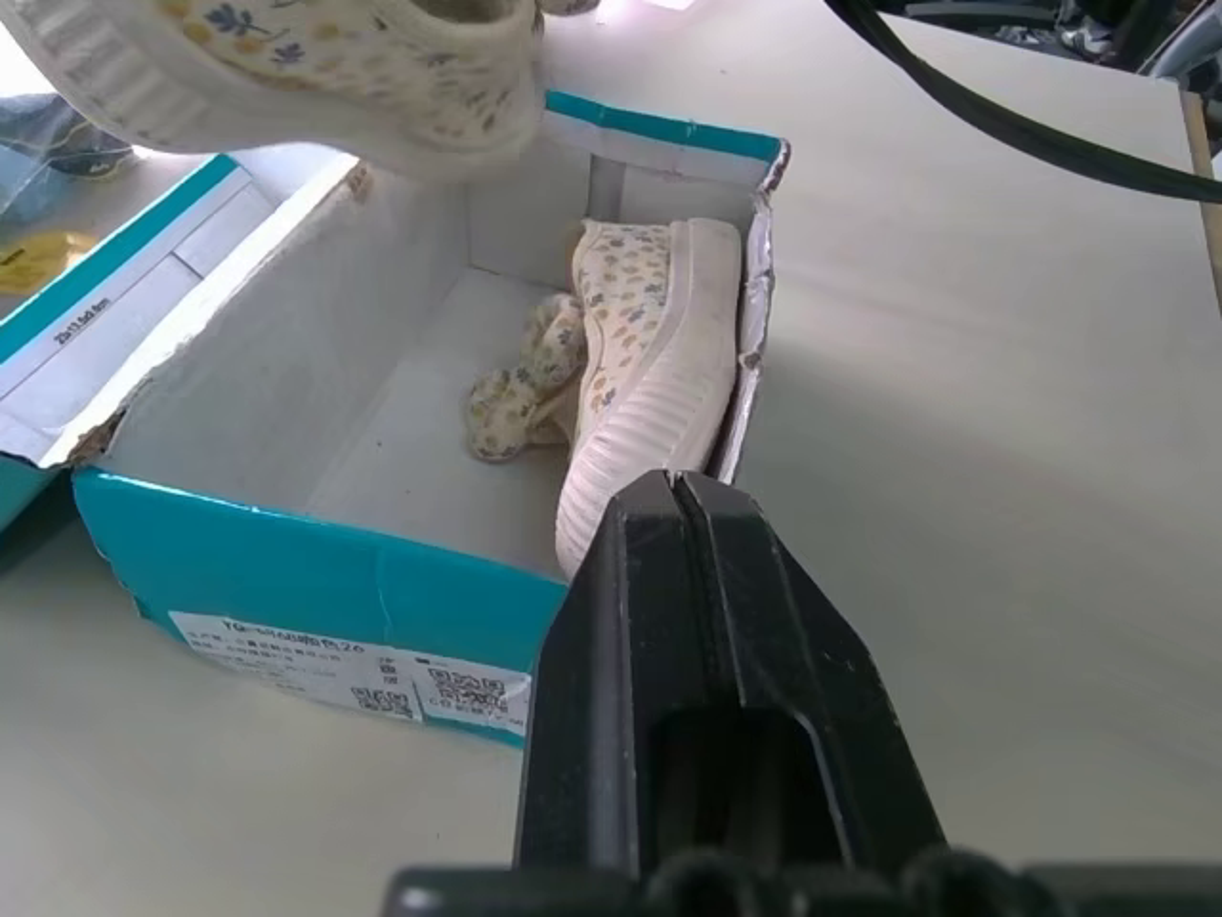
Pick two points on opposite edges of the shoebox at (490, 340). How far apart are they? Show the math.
Actual size ≈ 23.1 cm
Edges: (229, 667), (669, 119)
Size in the image = √((669 - 229)² + (667 - 119)²) = 703 px
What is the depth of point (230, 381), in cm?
19.2
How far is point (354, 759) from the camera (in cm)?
19.5
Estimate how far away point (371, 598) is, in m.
0.16
